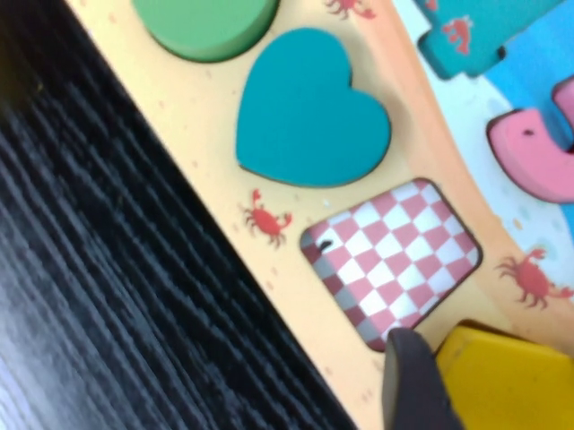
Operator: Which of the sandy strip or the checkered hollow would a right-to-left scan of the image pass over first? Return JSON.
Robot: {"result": "the checkered hollow"}
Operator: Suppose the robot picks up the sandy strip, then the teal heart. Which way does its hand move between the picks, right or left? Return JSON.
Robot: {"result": "right"}
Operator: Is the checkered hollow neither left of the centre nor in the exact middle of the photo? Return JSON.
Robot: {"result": "yes"}
